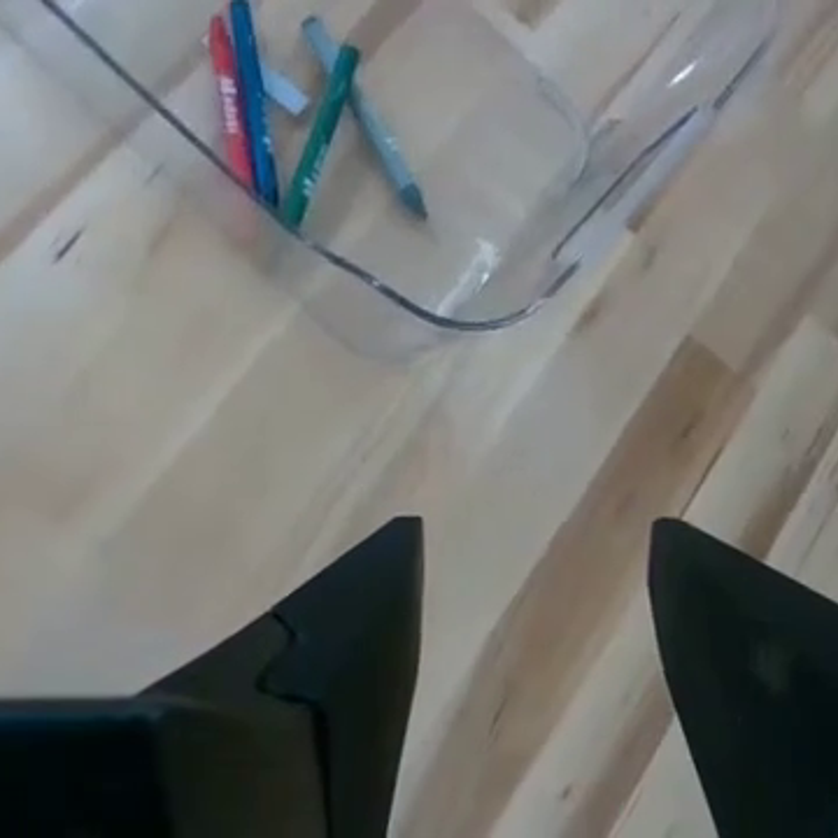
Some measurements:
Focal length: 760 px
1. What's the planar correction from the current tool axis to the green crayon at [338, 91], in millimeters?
Move 67 mm to the left and 78 mm up.
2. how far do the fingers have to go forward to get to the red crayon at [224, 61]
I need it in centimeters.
That'd be 21.7 cm.
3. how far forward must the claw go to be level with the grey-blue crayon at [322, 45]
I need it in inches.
Approx. 9.2 in.
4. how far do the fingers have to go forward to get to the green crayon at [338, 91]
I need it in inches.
About 8.8 in along the axis.
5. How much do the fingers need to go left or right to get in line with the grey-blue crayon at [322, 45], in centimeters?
Something like 7.4 cm to the left.
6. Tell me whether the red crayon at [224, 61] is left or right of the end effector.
Left, no doubt.
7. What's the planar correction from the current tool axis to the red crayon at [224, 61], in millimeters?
Aligning the claw with the red crayon at [224, 61] in the gripper's frame takes 108 mm to the left and 88 mm up.
